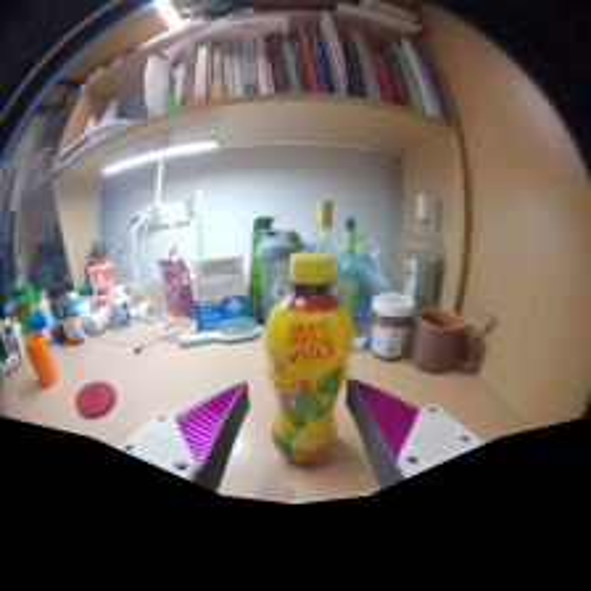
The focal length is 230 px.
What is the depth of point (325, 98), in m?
0.27
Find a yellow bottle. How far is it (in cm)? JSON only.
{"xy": [310, 333], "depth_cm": 13.8}
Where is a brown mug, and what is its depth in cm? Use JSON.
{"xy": [439, 346], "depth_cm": 31.7}
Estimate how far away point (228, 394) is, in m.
0.13
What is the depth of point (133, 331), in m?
0.47
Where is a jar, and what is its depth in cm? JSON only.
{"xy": [391, 320], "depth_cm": 37.0}
